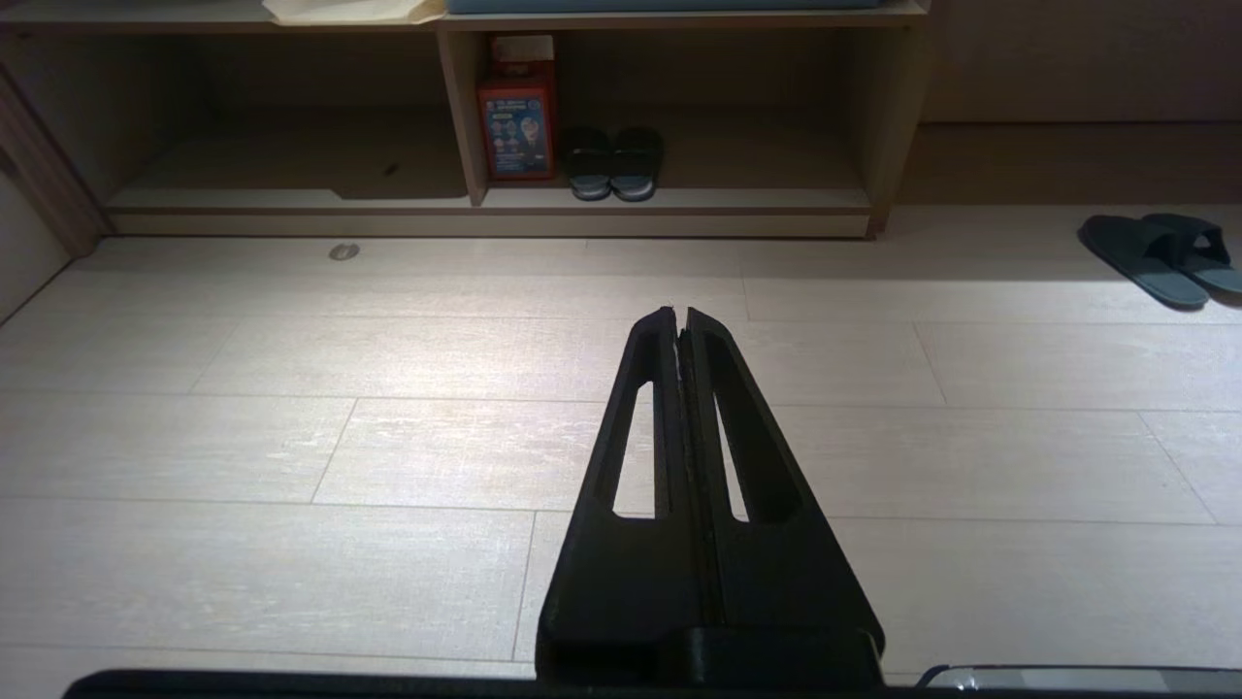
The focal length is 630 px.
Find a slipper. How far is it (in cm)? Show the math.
Location: (1131, 244)
Opposite edges: (1098, 215), (1207, 295)
Apparent span = √((1207 - 1098)² + (295 - 215)²) = 135 px
Real span ≈ 24.1 cm
Depth = focal length · real span / apparent span = 630 · 24.1 / 135 = 112.5 cm
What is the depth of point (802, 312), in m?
1.14
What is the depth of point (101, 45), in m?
1.30
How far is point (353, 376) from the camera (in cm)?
104.2
